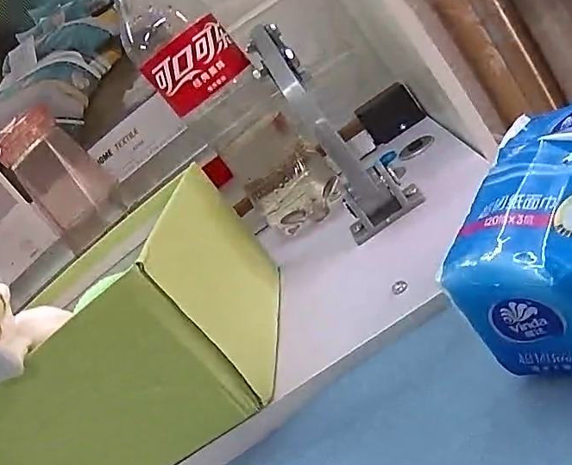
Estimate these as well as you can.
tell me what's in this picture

it's a tilted view of a white surface with an open green box, a clear bottle with a red label, a metal bracket and a blue pack of tissues off to the right.

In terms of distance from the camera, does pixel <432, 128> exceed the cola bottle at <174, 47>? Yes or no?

yes

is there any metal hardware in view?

yes, there's a grey metal bracket standing on the white surface.

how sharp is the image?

it's a bit soft and grainy, though the bigger shapes are still easy to make out.

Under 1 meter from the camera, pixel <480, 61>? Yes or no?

yes

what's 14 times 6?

14 times 6 is 84.

